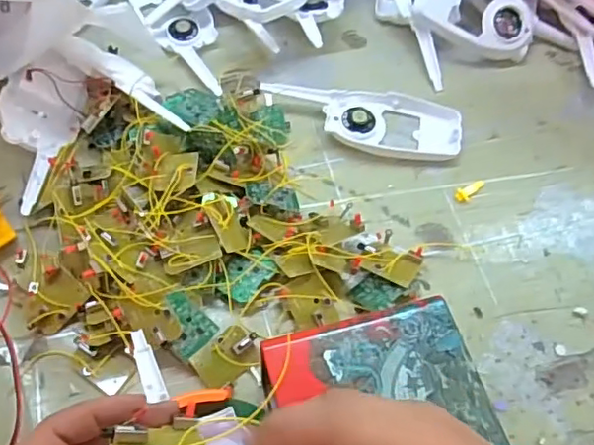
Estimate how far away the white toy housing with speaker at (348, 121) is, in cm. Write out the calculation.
Endpoints: (259, 92), (461, 116)
Real span: about 17.1 cm
Apparent span = sqrt((461 - 259)^2 + (116 - 92)^2) = 203 px
Focal length: about 590 px
Distance from the camera = focal length * real span / apparent span = 590 * 17.1 / 203 = 49.7 cm
